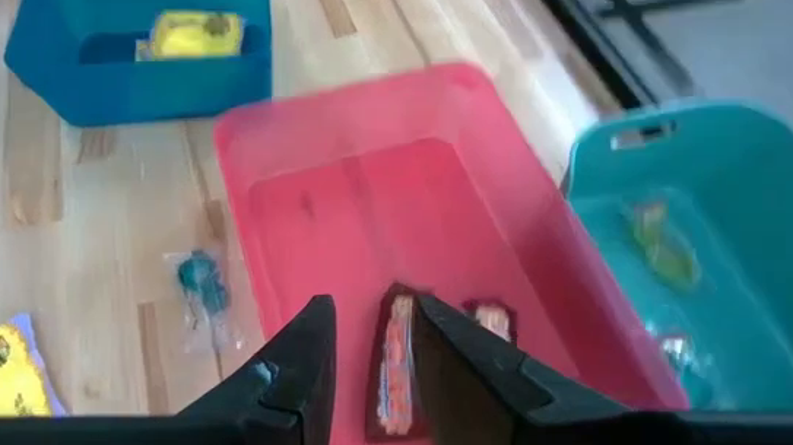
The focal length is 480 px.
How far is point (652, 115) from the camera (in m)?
0.289
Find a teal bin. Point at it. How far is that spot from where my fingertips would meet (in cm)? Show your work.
Where the fingertips would meet: pixel (386, 321), depth ≈ 10.9 cm
Teal bin: pixel (83, 21), depth ≈ 41.1 cm
Ahead = object depth - fingertip depth = 41.1 - 10.9 = 30.2 cm
Right of the fingertips ≈ -23.4 cm
Down from the fingertips ≈ -21.0 cm
Distance = √(ahead² + right² + down²) = √(30.2² + (-23.4)² + (-21.0)²) = 43.6 cm
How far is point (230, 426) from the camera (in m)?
0.035
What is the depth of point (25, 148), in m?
0.368
